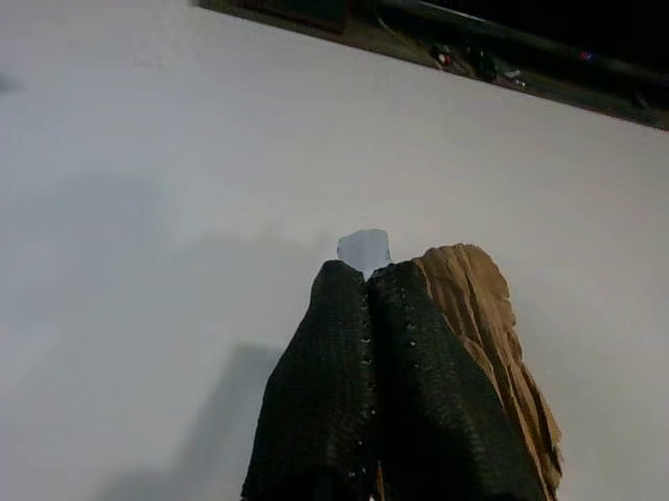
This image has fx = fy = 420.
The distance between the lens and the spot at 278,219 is 25 centimetres.
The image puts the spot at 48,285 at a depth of 18 centimetres.
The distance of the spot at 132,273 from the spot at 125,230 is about 3 centimetres.
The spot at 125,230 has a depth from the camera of 21 centimetres.
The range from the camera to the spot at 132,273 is 19 centimetres.
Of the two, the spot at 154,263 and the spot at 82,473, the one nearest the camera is the spot at 82,473.
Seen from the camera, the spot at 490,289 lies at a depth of 13 centimetres.
